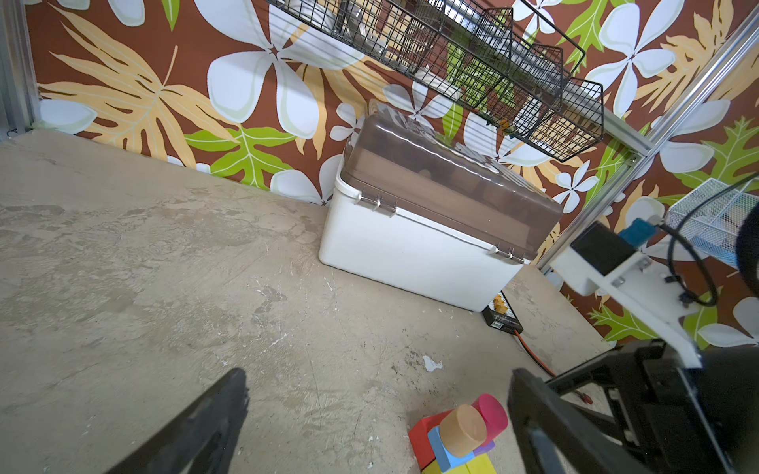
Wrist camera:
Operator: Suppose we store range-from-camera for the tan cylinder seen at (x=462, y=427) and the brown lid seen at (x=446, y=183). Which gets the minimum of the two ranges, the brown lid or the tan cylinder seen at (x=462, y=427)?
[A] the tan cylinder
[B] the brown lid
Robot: A
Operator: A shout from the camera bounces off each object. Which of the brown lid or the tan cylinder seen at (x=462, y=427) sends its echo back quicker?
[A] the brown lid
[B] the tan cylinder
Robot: B
